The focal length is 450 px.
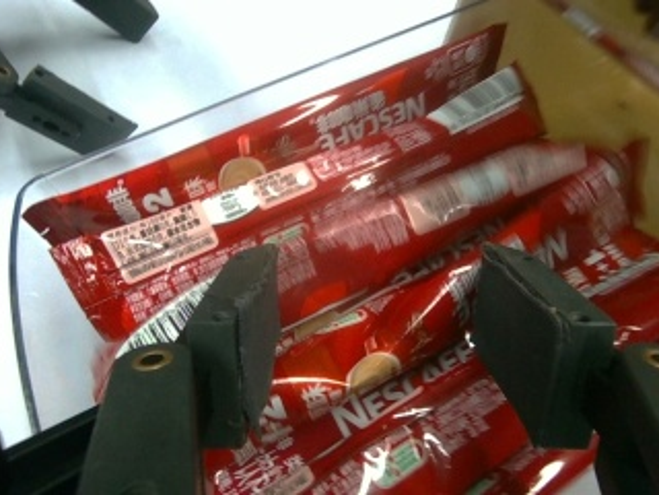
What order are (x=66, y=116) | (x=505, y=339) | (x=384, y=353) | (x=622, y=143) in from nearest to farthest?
(x=505, y=339)
(x=384, y=353)
(x=622, y=143)
(x=66, y=116)

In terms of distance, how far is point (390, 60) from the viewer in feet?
0.844

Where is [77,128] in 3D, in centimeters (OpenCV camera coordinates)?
(-9.8, -4.6, 17.4)

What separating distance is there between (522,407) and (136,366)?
0.063 metres

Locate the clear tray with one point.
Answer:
[23, 300]

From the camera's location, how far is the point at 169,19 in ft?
0.838

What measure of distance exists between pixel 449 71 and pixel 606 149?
0.052 m

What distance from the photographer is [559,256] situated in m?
0.122

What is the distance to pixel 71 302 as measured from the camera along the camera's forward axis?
15.7cm

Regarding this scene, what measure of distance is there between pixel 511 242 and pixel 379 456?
0.194ft

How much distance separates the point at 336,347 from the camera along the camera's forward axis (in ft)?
0.340

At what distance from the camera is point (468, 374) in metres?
0.089

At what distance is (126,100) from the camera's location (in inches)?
8.53

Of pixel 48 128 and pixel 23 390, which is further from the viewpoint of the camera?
pixel 48 128

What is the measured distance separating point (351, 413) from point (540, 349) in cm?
4.7

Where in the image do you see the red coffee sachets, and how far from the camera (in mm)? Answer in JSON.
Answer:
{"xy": [334, 221], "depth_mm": 115}

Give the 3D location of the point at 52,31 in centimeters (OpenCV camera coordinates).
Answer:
(-14.6, -11.4, 23.7)

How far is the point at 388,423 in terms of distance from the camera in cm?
9.6

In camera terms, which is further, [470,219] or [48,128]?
[48,128]
